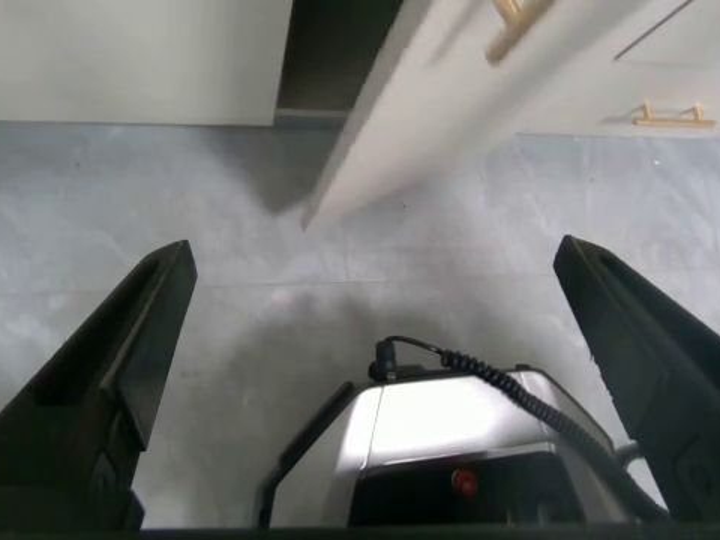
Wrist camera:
Operator: Find the real distance, not the image one, between pixel <636, 131> and the grey floor seen at <237, 225>. Use millimeters.
Robot: 710
Operator: Find the real distance, not the image one, between pixel <69, 207> and pixel <500, 243>. Use millimeters.
Robot: 717
Operator: Find the real distance, not the image one, between pixel <485, 398> and pixel <86, 296>. Use millimeters.
Robot: 585
Operator: Find the real distance, not the image one, between pixel <246, 291> and pixel <209, 287>. Use millimeters.
Robot: 58
Operator: What's the range from the camera to the grey floor seen at <237, 225> (millimeters)?
Robot: 788
Operator: Tell me which of pixel <500, 243> and pixel <69, 207> is more distant from the lens.
Robot: pixel <500, 243>
Operator: What's the extra depth of pixel <636, 131> beyond pixel <209, 287> (millimeters)?
Robot: 115
Operator: Along the viewing direction, how far away is pixel <485, 398> (millimeters)?
Robot: 611
